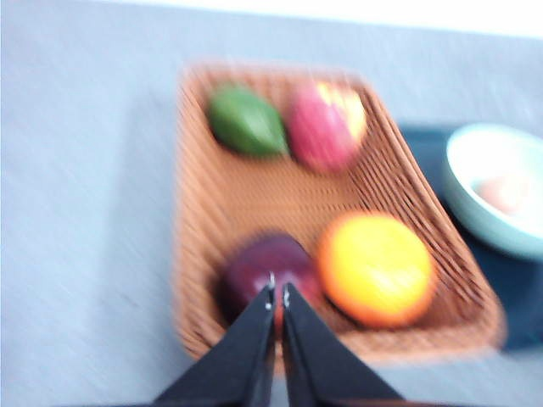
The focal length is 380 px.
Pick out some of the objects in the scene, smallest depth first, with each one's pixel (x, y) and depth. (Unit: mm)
dark purple fruit: [278, 254]; 236 mm
orange fruit: [377, 271]; 240 mm
pink object: [327, 124]; 336 mm
brown tray: [226, 198]; 342 mm
green avocado: [244, 122]; 348 mm
light green bowl: [475, 153]; 393 mm

